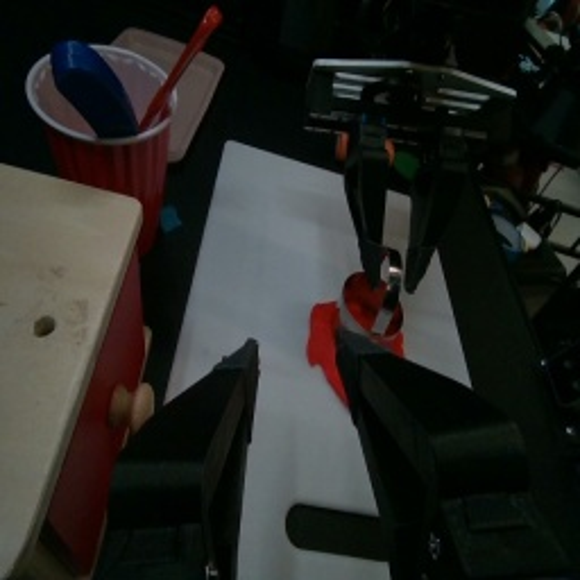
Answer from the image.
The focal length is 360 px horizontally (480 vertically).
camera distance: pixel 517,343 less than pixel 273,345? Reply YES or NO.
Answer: NO
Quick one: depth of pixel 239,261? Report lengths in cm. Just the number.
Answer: 31.9
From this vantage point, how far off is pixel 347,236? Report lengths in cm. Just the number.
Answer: 37.2
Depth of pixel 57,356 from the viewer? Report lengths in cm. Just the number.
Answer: 14.1
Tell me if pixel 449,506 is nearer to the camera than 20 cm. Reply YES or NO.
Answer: YES
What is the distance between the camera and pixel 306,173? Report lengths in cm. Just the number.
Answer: 40.9
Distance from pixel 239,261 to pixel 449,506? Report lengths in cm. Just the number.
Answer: 26.7
